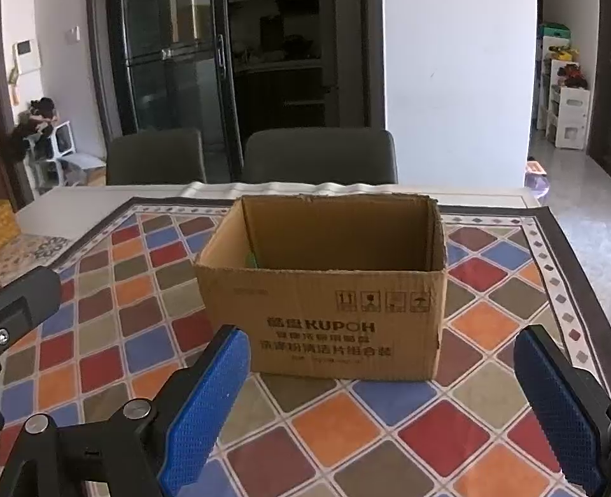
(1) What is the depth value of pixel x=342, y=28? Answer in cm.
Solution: ~151.7 cm
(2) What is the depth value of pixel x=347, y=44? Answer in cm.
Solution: ~153.6 cm
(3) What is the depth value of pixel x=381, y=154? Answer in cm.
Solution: ~85.8 cm
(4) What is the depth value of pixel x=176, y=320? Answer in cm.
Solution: ~52.8 cm
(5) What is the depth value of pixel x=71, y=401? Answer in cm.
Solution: ~40.7 cm
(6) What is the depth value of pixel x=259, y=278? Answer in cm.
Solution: ~34.5 cm
